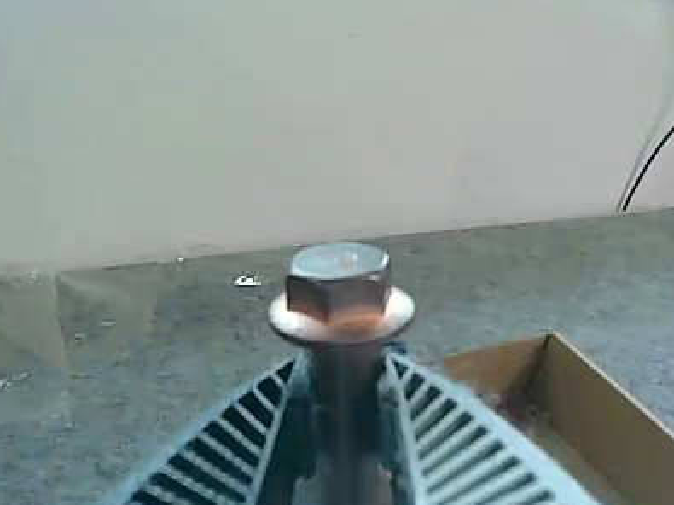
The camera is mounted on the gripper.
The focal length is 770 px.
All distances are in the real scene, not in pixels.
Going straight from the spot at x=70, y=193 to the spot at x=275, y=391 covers 0.404 metres.
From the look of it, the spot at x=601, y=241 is 0.682 metres from the camera.
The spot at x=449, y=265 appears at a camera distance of 0.593 metres.
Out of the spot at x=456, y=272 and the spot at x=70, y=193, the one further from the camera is the spot at x=456, y=272.
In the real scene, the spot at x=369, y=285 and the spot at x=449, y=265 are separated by 0.489 metres, point to point.
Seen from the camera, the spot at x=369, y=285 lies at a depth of 0.111 metres.
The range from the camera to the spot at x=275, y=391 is 0.116 metres.
